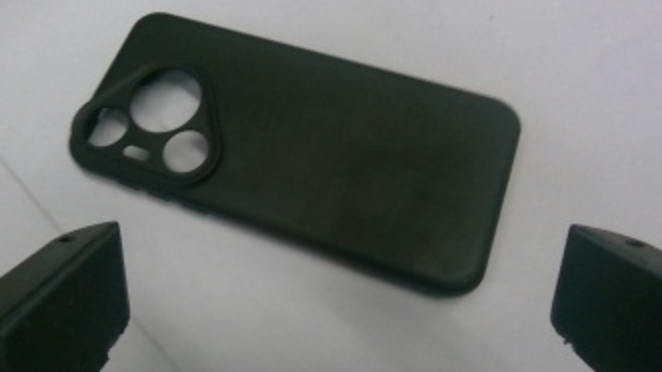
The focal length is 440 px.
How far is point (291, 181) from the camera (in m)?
0.161
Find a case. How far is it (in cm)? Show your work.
Location: (305, 147)
Opposite edges: (98, 86), (500, 206)
Size in the image = sqrt((500 - 98)^2 + (206 - 86)^2) = 420 px
Actual size: about 16.6 cm
Depth = focal length * actual size / size in the image = 440 * 16.6 / 420 = 17.4 cm
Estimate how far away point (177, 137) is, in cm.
17.9
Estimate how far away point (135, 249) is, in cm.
16.6
